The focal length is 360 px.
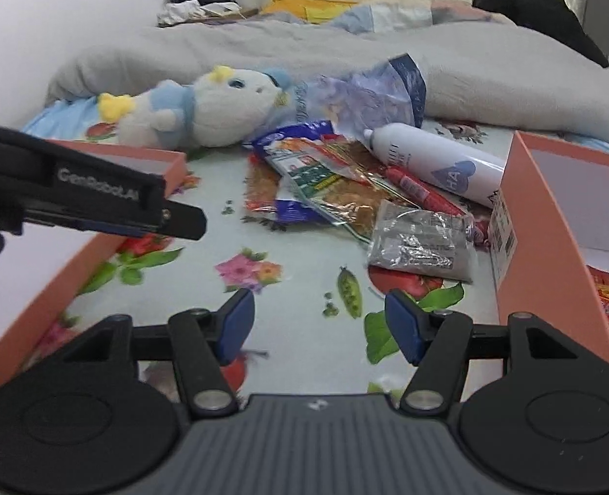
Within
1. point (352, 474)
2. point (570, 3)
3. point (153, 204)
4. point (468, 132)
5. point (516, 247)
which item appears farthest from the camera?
point (570, 3)

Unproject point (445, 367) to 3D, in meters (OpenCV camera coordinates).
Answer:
(0.029, 0.025, 0.068)

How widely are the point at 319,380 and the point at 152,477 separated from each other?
0.670 ft

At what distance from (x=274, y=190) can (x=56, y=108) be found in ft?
2.247

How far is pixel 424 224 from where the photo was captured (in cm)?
32.3

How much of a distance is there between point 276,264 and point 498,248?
203mm

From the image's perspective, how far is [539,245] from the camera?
0.202m

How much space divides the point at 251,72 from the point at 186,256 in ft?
0.928

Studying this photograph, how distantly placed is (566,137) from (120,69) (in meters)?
0.915

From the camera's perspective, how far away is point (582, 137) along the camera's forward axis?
53.7 cm

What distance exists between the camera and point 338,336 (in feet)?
0.859

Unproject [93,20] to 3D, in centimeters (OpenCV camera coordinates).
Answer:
(-90.8, -91.9, 110.2)

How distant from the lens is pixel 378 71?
0.472 meters

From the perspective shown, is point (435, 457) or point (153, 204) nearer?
point (435, 457)

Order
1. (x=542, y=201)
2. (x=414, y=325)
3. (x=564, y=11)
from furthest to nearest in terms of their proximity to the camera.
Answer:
(x=564, y=11), (x=542, y=201), (x=414, y=325)

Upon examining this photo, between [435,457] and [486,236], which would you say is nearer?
[435,457]

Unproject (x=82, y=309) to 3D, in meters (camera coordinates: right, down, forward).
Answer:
(-0.192, 0.058, 0.269)

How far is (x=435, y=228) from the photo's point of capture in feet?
1.045

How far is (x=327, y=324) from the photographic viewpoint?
27.1cm

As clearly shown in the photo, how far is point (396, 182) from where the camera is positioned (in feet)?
1.336

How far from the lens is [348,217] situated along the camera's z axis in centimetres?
34.6

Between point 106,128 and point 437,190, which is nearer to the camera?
point 437,190

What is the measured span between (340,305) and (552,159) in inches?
9.48
